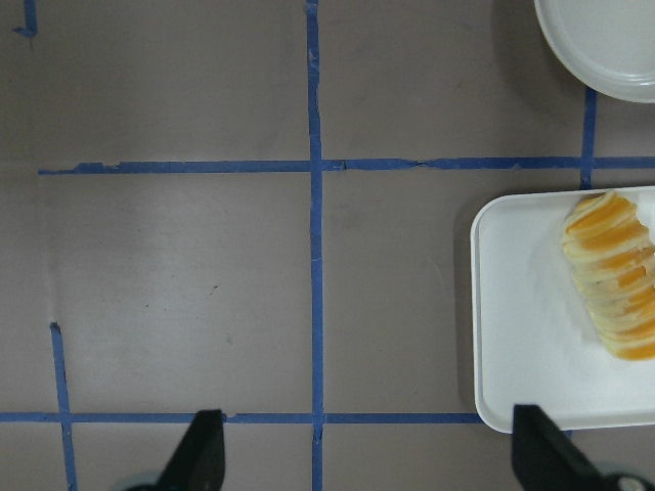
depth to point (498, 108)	41.0 cm
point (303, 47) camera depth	40.6 cm
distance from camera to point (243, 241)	43.1 cm
